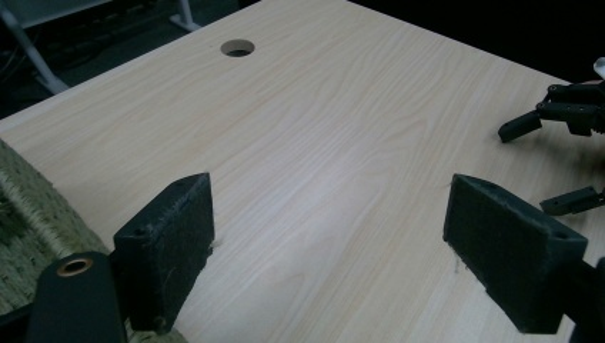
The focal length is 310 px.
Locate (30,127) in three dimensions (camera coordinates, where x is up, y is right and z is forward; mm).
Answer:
(48, -298, 337)

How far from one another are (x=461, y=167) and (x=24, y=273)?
0.40 metres

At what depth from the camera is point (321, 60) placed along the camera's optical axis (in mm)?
442

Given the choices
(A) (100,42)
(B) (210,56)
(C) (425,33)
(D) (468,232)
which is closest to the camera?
(D) (468,232)

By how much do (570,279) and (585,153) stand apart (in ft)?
1.30

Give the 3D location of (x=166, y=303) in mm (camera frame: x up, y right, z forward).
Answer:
(-29, -30, 68)

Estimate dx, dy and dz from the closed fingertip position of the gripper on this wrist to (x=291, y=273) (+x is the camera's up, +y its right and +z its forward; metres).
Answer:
(-0.074, -0.018, 0.136)

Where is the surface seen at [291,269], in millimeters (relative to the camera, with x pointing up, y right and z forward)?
(-79, -9, 251)

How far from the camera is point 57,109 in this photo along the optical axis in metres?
0.36

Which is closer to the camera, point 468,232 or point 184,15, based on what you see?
point 468,232

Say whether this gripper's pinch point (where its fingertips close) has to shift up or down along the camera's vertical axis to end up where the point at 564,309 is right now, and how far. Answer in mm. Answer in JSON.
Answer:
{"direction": "down", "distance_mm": 22}

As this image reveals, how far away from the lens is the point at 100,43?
1658 mm

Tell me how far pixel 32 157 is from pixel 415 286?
38.5 cm

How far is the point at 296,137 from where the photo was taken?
34.4 centimetres

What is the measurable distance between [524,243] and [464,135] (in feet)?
1.09

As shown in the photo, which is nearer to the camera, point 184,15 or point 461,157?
point 461,157

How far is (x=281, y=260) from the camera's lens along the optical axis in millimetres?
255

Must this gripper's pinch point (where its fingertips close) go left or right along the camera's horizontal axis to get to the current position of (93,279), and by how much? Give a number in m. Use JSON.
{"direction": "left", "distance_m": 0.049}

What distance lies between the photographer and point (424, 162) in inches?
13.12

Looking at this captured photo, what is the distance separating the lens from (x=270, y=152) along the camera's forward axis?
328 mm

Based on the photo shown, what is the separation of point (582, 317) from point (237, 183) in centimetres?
26.9

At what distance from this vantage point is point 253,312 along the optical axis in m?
0.23

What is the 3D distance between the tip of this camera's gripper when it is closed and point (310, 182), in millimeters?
193

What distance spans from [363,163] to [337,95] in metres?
0.12

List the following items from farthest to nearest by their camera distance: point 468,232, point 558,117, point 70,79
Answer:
point 70,79 → point 558,117 → point 468,232

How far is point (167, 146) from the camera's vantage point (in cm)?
32.7
